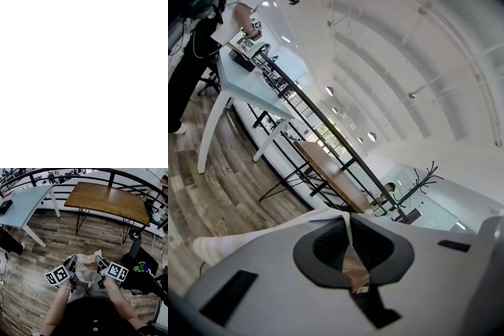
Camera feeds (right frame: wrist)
[request] Depth comparison between the spot at pixel (266, 211) and the spot at pixel (278, 209): which is farther? Answer in a sentence.
[reply] Of the spot at pixel (266, 211) and the spot at pixel (278, 209), the one farther from the camera is the spot at pixel (278, 209).
[request] Which of the spot at pixel (391, 238) and the spot at pixel (270, 184) is at the front, depth-wise? Answer in a sentence.
[reply] Checking the spot at pixel (391, 238) against the spot at pixel (270, 184), the one with less depth is the spot at pixel (391, 238).
[request] distance camera the spot at pixel (285, 220)
No need to be exact. Answer in a sentence.
[reply] By my estimate, the spot at pixel (285, 220) is 0.91 m from the camera.
